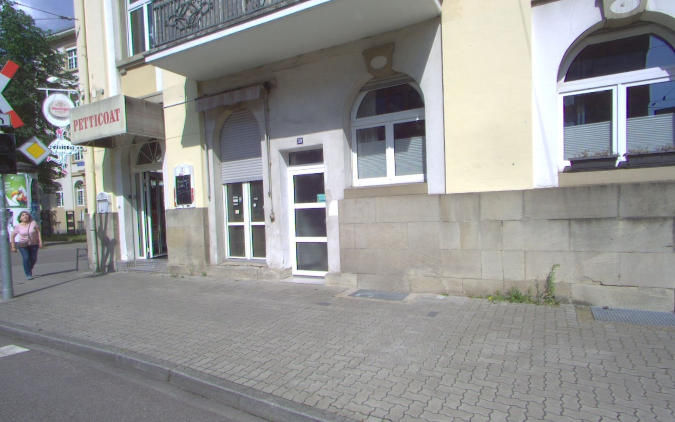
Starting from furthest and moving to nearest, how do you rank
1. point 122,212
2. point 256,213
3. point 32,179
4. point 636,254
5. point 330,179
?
1. point 32,179
2. point 122,212
3. point 256,213
4. point 330,179
5. point 636,254

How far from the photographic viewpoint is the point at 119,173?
10.1m

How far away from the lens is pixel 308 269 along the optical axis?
7799 millimetres

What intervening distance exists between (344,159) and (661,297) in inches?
189

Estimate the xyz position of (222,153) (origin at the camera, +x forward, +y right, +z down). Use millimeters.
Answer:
(8625, -2563, -1221)

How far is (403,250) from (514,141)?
2241mm

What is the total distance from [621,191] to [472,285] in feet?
7.21

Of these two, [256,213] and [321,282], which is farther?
[256,213]

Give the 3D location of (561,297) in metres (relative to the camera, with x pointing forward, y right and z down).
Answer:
(5.20, 3.01, 1.12)

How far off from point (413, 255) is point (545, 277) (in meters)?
1.87

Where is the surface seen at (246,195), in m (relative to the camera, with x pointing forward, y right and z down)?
(8.38, -1.97, -0.32)

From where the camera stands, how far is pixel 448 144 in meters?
5.97

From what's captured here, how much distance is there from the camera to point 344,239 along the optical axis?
6.75 meters

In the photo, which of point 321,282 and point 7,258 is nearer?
point 321,282

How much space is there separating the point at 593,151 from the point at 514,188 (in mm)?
1103

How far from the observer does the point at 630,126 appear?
5.28 m

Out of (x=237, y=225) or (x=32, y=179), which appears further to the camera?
(x=32, y=179)

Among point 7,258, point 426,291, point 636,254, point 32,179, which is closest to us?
point 636,254

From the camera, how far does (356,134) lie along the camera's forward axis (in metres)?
7.15

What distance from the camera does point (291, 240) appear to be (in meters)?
7.86

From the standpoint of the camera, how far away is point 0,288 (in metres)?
8.56

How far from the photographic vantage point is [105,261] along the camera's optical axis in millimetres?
10243

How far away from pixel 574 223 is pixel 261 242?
5.71 meters
